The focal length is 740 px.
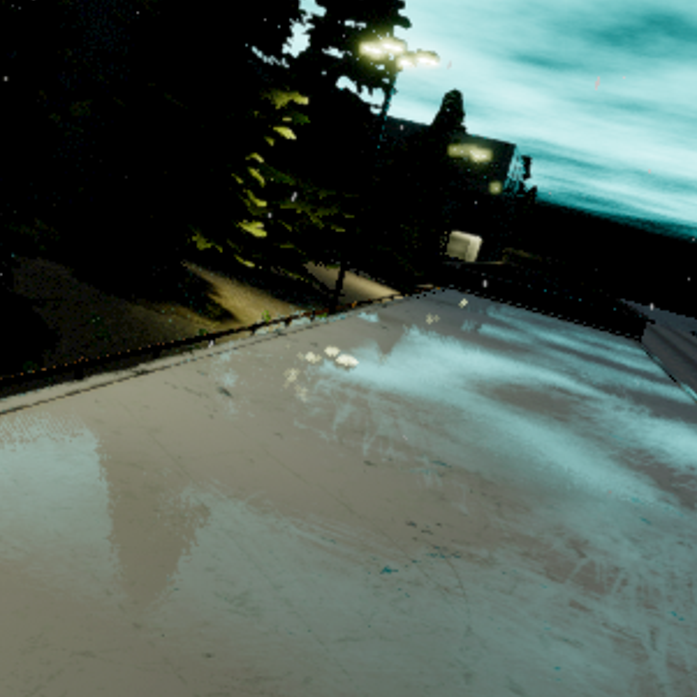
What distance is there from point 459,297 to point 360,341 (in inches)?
194

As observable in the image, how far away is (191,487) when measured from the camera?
1.66m

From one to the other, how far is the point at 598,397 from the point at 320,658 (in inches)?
139

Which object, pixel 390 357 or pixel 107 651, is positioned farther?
pixel 390 357

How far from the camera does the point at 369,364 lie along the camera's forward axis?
11.6 feet

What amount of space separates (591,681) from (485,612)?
0.73 feet

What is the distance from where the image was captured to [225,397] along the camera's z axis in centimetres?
241

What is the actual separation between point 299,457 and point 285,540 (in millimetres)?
516

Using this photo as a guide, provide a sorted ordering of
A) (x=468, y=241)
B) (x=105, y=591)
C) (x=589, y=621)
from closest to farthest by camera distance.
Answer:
(x=105, y=591) → (x=589, y=621) → (x=468, y=241)

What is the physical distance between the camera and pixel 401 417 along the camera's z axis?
2.75 meters

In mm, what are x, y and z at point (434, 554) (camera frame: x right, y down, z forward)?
(186, 459, 1670)

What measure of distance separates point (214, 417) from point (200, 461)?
0.36m

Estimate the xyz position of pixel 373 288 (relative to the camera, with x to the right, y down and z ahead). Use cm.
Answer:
(147, -373, 4618)

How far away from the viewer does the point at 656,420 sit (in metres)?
4.13

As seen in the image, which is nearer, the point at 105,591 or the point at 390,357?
the point at 105,591

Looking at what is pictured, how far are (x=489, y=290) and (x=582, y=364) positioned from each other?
5.58 meters

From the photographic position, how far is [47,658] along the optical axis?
3.28 feet

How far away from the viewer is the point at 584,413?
3.78m

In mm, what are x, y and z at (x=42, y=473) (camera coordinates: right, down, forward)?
(-644, 263, 1527)

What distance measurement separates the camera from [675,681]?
1418mm

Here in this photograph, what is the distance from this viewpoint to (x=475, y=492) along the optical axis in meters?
2.16

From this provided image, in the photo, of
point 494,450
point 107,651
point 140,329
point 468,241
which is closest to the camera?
point 107,651

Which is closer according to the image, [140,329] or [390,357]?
[390,357]
